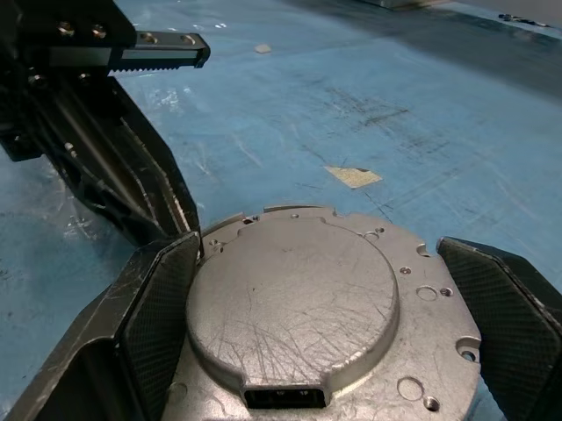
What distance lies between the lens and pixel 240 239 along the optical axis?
102 millimetres

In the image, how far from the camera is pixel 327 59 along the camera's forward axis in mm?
405

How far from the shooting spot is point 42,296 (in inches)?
5.83

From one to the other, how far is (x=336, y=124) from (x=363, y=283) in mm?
215

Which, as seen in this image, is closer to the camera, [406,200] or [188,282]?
[188,282]

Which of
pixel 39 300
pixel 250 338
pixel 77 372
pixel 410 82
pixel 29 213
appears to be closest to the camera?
pixel 77 372

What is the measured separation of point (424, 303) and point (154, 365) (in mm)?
61

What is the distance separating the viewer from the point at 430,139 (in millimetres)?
270

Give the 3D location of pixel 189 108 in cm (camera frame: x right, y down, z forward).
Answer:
(-7.0, -8.4, 28.4)

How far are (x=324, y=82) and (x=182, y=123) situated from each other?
161 millimetres

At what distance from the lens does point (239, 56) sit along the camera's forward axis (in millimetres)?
392

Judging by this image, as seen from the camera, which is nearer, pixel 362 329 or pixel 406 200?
pixel 362 329

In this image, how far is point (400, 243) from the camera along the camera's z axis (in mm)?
99

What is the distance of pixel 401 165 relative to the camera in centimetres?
23.7

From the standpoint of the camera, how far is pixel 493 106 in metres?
0.334

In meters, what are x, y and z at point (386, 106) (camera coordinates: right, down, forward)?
(0.102, -0.094, 0.314)

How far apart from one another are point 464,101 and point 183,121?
0.270 m

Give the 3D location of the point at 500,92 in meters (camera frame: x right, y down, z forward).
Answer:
(0.241, -0.126, 0.365)

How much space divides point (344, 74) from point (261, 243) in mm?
322

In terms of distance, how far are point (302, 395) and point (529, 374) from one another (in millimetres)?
42

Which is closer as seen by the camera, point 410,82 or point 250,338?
point 250,338

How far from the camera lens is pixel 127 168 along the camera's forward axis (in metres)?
0.107

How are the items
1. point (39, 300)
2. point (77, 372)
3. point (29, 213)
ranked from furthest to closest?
point (29, 213)
point (39, 300)
point (77, 372)
